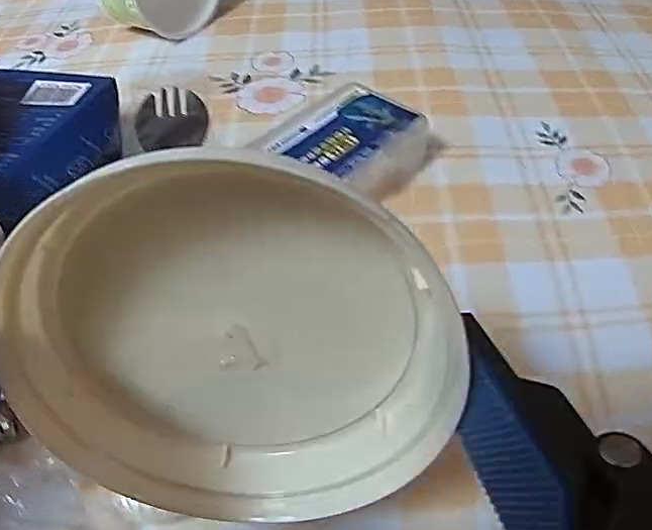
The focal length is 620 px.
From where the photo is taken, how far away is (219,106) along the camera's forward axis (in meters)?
0.34

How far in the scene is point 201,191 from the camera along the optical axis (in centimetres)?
10.6

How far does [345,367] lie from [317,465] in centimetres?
2.3

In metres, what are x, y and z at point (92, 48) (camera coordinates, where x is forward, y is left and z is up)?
(0.396, 0.163, 0.150)

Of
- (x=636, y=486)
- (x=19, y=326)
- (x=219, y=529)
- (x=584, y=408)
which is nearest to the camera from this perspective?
(x=636, y=486)

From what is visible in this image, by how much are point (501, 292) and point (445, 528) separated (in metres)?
0.10

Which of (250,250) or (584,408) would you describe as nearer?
(250,250)

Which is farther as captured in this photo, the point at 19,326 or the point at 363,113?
the point at 363,113

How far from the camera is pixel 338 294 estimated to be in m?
0.12

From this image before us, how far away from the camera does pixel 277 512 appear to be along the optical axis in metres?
0.12

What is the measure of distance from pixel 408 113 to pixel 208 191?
7.62 inches

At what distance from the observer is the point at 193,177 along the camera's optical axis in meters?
0.10

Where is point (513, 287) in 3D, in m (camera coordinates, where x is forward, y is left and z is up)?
(0.248, -0.077, -0.011)

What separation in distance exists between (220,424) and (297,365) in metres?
0.02

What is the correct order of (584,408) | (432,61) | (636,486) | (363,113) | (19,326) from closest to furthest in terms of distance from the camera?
(636,486)
(19,326)
(584,408)
(363,113)
(432,61)

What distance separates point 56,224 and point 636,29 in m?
0.43

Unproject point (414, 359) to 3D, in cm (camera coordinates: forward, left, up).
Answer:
(12.0, -1.7, -1.9)

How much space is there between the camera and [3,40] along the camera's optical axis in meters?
0.42

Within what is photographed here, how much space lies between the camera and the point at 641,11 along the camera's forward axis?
41.3cm

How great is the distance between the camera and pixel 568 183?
11.35 inches

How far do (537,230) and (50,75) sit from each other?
0.26 metres

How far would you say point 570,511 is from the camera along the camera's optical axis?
76mm

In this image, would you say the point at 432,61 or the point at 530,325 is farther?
the point at 432,61
